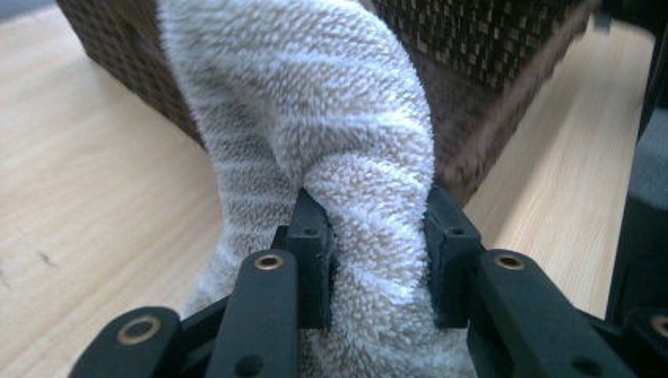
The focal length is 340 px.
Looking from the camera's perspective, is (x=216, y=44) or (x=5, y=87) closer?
(x=216, y=44)

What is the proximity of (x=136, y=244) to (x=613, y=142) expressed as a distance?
405 millimetres

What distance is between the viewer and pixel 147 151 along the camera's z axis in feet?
0.881

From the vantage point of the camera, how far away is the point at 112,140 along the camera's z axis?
273 mm

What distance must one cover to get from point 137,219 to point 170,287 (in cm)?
5.8

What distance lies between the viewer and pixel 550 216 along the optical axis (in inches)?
10.01

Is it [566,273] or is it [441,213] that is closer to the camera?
[441,213]

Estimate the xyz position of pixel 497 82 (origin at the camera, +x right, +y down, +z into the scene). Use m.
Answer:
(0.155, -0.102, 0.325)

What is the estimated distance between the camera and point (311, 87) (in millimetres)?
89

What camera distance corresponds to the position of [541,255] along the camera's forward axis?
0.763 ft

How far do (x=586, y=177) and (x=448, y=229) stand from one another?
0.903 ft

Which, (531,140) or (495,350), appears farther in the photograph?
(531,140)

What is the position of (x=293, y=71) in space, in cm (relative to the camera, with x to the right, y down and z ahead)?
(-1.1, -3.1, 8.9)

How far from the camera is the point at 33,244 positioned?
0.215 meters

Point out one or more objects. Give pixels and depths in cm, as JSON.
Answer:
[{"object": "sock", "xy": [315, 118], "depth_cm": 8.9}]

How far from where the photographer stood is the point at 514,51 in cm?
30.2

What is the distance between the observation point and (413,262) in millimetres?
83

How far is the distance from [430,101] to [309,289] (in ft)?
0.903
